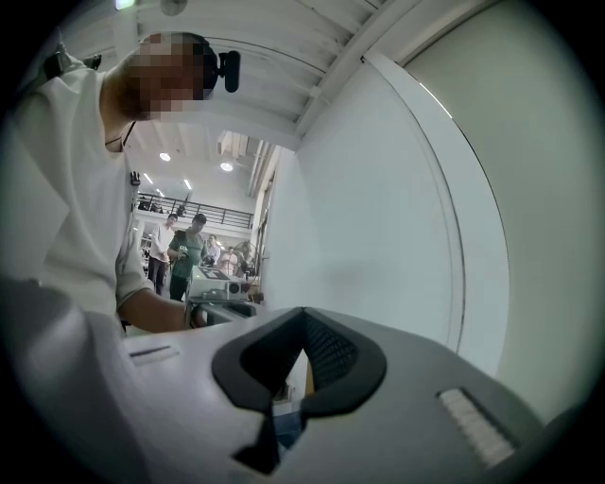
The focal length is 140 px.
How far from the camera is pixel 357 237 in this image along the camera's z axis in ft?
1.797

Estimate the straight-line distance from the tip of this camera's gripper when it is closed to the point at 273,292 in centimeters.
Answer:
149.5

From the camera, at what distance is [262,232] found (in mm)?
5152

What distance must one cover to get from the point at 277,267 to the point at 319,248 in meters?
0.820

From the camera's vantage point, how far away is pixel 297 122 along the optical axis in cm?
136.5

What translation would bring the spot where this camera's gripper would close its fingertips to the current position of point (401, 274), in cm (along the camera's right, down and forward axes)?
(28.6, 5.4, 25.3)

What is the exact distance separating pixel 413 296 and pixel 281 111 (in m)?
1.934

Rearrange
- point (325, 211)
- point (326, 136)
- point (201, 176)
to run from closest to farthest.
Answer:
point (325, 211) < point (326, 136) < point (201, 176)

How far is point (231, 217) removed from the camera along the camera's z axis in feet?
22.138

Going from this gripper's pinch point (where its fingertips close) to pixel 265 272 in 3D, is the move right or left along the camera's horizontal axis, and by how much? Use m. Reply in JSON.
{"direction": "left", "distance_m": 0.565}

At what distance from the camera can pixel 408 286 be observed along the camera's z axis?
331 millimetres

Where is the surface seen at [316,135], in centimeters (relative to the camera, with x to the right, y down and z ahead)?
(10.4, -92.3, 113.1)

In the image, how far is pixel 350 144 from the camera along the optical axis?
26.54 inches

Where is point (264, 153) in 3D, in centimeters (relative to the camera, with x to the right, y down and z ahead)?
(-148.2, -307.6, 469.1)

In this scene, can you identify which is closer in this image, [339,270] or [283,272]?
[339,270]

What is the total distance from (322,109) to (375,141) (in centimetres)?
100.5

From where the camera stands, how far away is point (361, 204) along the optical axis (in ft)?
1.827

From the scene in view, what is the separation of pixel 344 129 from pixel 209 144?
23.098 ft

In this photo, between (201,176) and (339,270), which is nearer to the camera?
(339,270)

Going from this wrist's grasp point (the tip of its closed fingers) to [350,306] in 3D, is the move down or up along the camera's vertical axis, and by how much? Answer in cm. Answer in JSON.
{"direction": "down", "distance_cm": 21.8}

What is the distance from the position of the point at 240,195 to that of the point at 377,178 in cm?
765.5

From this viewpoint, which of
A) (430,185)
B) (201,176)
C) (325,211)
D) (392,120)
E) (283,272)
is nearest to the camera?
(430,185)

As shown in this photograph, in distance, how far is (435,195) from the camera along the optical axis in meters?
0.297

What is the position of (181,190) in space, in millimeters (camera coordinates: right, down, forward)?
(-6090, -2317, 5543)

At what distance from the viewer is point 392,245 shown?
0.404 m

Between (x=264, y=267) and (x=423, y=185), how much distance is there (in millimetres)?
2077

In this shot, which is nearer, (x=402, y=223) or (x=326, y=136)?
(x=402, y=223)
